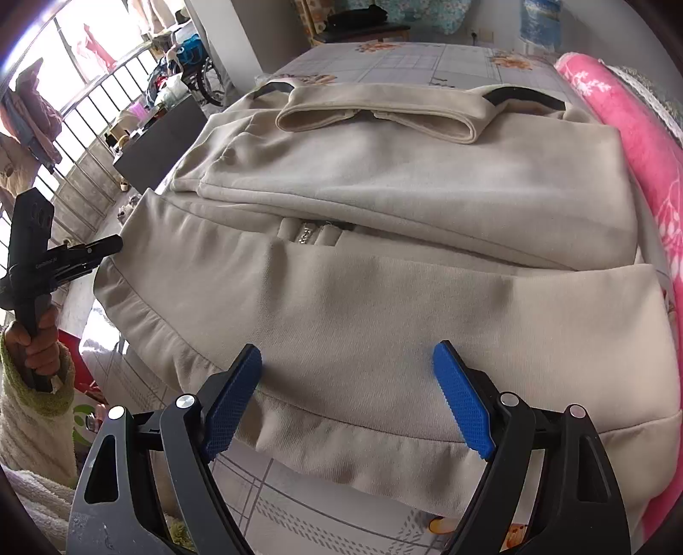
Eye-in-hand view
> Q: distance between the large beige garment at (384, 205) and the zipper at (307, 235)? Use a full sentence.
A straight line from the large beige garment at (384, 205) to the zipper at (307, 235) would be 5.0 centimeters long.
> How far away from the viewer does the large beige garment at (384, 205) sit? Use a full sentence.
The large beige garment at (384, 205) is at a depth of 13.7 centimeters.
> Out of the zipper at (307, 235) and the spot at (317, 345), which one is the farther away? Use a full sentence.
Of the pair the zipper at (307, 235) and the spot at (317, 345), the one farther out is the zipper at (307, 235).
